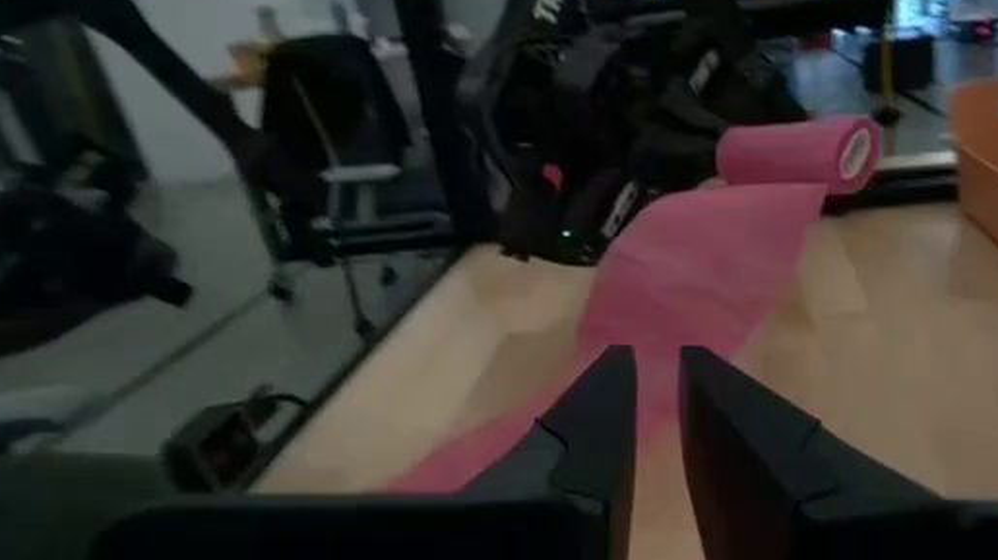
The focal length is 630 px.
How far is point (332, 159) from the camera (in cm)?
215.6
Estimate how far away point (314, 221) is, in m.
0.840
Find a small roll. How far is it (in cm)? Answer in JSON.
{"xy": [824, 152], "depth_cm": 33.2}
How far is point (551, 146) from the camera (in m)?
0.463
